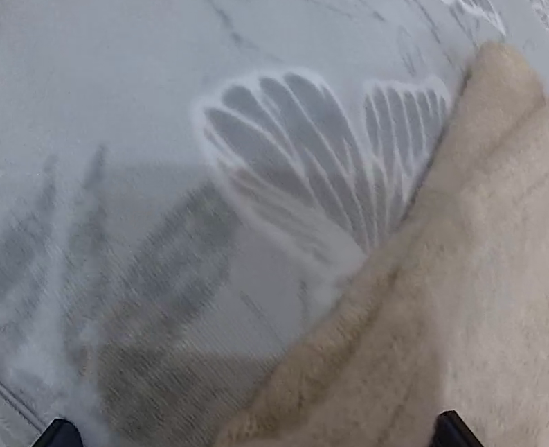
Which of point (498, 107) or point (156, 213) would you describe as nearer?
point (156, 213)

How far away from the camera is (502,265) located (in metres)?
0.137

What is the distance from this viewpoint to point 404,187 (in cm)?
15.6

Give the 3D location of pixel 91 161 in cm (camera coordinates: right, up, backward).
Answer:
(-4.9, 1.8, -10.9)

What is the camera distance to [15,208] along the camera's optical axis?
9.8 centimetres

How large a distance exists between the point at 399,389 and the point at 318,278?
0.141 feet

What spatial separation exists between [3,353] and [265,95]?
108mm

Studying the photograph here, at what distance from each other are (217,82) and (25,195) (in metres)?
0.066

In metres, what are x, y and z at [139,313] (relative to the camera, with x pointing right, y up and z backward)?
(-0.035, -0.023, -0.107)

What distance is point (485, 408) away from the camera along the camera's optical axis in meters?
0.122

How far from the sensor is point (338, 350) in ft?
0.363

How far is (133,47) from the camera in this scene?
119mm

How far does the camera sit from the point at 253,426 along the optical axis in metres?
0.100

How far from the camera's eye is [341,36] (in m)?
0.156

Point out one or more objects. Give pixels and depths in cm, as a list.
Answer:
- beige fuzzy garment (496, 329): 13.1 cm
- grey butterfly-print sheet (59, 108): 10.7 cm

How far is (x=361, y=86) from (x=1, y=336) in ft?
0.473

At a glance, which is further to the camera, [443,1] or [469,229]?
[443,1]

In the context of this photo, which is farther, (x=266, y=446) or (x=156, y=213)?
(x=156, y=213)
